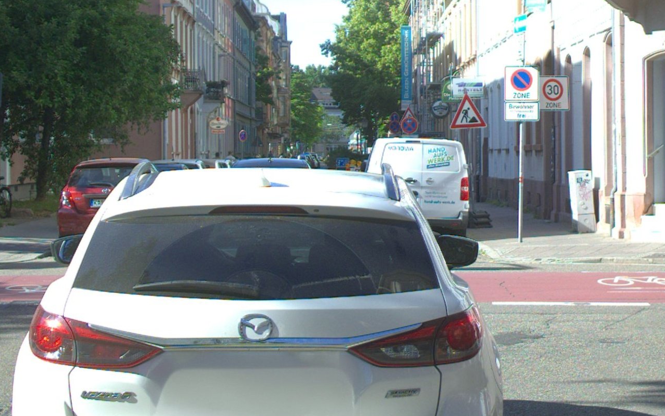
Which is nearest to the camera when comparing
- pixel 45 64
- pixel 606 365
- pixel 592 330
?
pixel 606 365

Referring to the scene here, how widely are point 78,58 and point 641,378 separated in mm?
30076

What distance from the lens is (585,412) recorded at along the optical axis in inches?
410

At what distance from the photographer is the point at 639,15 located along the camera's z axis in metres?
29.1

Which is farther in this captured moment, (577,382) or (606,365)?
(606,365)

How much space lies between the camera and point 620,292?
59.5ft

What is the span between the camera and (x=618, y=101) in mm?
31916

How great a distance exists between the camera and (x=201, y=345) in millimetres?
5780

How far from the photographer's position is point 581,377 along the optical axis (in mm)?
11985

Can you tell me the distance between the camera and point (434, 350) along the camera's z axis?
591cm

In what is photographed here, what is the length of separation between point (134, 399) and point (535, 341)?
861 centimetres

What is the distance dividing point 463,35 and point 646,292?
2263 inches

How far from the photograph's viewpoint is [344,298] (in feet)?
19.4

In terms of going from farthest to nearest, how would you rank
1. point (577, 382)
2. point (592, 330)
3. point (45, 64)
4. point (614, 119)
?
point (45, 64), point (614, 119), point (592, 330), point (577, 382)

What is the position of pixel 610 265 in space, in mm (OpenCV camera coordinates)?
(3673, 758, 23370)

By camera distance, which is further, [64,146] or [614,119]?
[64,146]

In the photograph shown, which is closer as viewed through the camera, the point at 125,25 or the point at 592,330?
the point at 592,330

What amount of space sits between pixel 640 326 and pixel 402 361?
31.4 feet

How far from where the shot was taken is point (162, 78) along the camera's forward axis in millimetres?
42642

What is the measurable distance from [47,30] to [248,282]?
3502 cm

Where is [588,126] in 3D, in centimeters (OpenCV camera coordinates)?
(534, -168, 3688)

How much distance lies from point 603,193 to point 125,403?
88.6 ft

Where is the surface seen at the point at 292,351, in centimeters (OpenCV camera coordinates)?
(-13, 46, 581)
